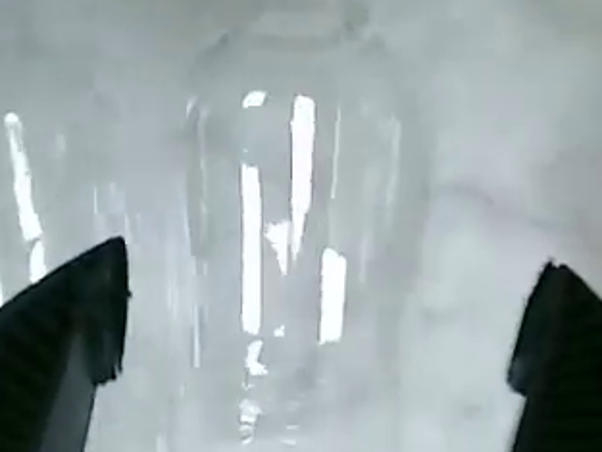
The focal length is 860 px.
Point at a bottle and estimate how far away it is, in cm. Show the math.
Position in the image: (304, 149)
Endpoints: (193, 268), (409, 280)
Size in the image = √((409 − 193)² + (280 − 268)²) = 216 px
Real size ≈ 4.3 cm
Depth = focal length × real size / size in the image = 860 × 4.3 / 216 = 17.1 cm
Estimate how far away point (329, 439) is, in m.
0.181
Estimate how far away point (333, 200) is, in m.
0.164
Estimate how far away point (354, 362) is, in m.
0.177
